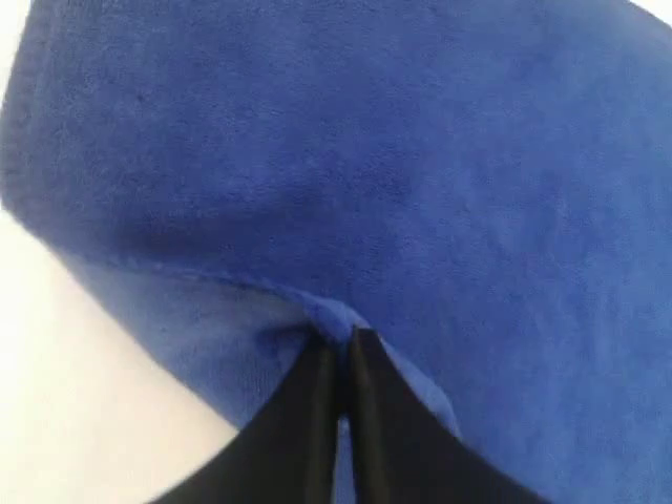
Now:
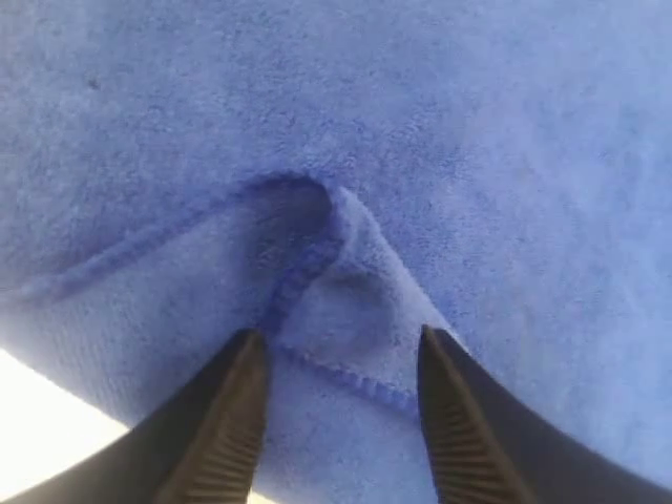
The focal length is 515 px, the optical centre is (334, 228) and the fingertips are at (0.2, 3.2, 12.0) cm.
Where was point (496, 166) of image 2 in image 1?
[438, 201]
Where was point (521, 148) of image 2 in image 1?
[460, 190]
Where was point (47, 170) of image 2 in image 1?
[98, 155]
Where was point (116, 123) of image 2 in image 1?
[152, 128]
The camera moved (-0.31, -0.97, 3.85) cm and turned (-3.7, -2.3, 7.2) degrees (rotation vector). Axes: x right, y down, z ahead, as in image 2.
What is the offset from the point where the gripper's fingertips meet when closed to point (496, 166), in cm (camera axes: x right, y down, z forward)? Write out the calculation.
In image 1: (438, 201)
Lens distortion: small
Corrected for the turn = (438, 201) rotated by (3.7, 2.3, -7.2) degrees = (454, 153)
Disparity in x = 454 - 496 = -42 px
Pixels from centre = 454 - 334 = 120 px
Depth = (focal length · move right - pixels from centre · move ahead) / disparity = (515 · (-0.31) - 120 · 3.85) / (-42) = (-159.65 - 462) / (-42) = -621.65 / (-42) = 14.8 cm
Right of the camera = (x - centre x) · depth / focal length = (496 - 334) · 14.8 / 515 = 4.7 cm
Down from the camera = (y - centre y) · depth / focal length = (166 - 228) · 14.8 / 515 = -1.8 cm
Offset = (right, down, depth) - fingertips = (4.7, -1.8, 14.8) - (0.2, 3.2, 12.0) = (4.5, -5.0, 2.8) cm
Is that point where the fingertips would close? no
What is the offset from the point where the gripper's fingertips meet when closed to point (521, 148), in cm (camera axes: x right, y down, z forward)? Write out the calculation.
In image 1: (460, 190)
Lens distortion: small
Corrected for the turn = (460, 190) rotated by (3.7, 2.3, -7.2) degrees = (475, 139)
Disparity in x = 475 - 521 = -46 px
Pixels from centre = 475 - 334 = 141 px
Depth = (focal length · move right - pixels from centre · move ahead) / disparity = (515 · (-0.31) - 141 · 3.85) / (-46) = (-159.65 - 542.85) / (-46) = -702.5 / (-46) = 15.3 cm
Right of the camera = (x - centre x) · depth / focal length = (521 - 334) · 15.3 / 515 = 5.6 cm
Down from the camera = (y - centre y) · depth / focal length = (148 - 228) · 15.3 / 515 = -2.4 cm
Offset = (right, down, depth) - fingertips = (5.6, -2.4, 15.3) - (0.2, 3.2, 12.0) = (5.4, -5.6, 3.3) cm
Is that point where the fingertips would close? no
